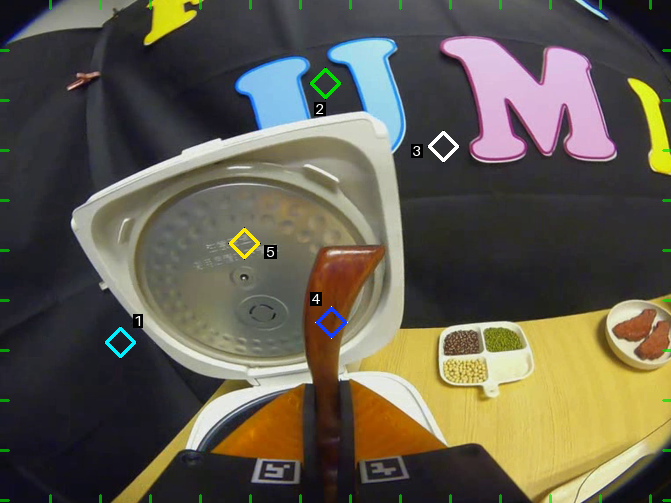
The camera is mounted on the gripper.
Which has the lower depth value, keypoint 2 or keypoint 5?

keypoint 5

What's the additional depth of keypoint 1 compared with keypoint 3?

19.3 cm

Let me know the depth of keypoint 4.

10.9 cm

